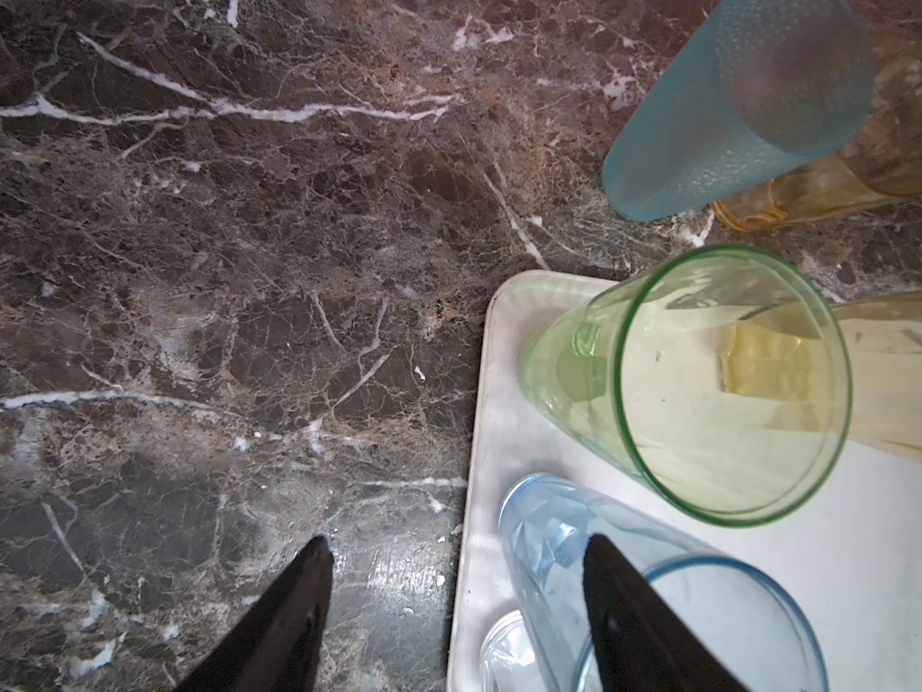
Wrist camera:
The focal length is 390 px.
I need to move sideways to line up with the tray at <875, 553>, and the move is 30.8 centimetres to the right.
The remaining forward travel before the fingers are even with the tray at <875, 553> is 12.1 centimetres.
